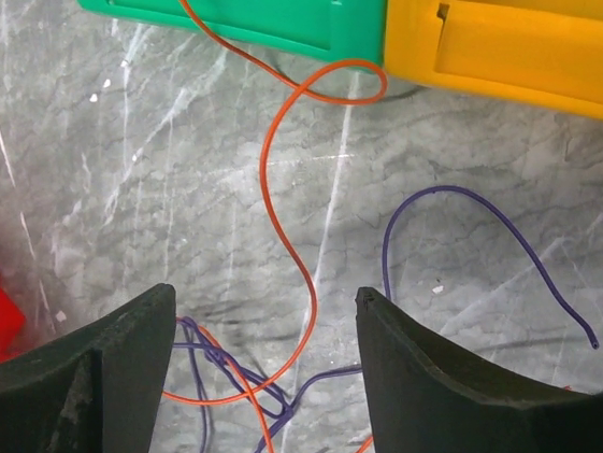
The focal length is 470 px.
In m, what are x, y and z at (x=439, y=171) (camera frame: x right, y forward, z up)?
(0.051, 0.177, 0.020)

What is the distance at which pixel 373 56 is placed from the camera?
0.468ft

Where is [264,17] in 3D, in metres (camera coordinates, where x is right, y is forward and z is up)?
(-0.012, 0.148, 0.066)

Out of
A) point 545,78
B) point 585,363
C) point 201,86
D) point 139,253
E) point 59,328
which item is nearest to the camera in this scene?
point 545,78

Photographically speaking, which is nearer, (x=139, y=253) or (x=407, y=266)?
(x=407, y=266)

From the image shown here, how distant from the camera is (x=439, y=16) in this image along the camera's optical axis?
0.127 meters

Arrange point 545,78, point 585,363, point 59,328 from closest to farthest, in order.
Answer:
point 545,78 < point 585,363 < point 59,328

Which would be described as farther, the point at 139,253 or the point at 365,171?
the point at 139,253

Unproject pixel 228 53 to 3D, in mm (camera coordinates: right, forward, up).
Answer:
(-31, 195, 72)

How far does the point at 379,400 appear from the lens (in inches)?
4.27

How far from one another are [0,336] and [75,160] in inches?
4.13

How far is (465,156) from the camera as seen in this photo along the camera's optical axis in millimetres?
173

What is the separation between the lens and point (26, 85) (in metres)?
0.233

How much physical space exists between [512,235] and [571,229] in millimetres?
19

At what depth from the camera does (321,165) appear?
190 mm

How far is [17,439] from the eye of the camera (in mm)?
58

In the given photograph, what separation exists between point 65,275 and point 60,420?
19.9 centimetres

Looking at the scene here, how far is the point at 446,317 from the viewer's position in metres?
0.185

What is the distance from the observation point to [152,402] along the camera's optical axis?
0.119m

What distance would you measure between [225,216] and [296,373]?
0.078 meters

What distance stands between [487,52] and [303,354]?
0.461 ft

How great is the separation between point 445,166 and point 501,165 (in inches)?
0.75

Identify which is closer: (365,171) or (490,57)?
(490,57)
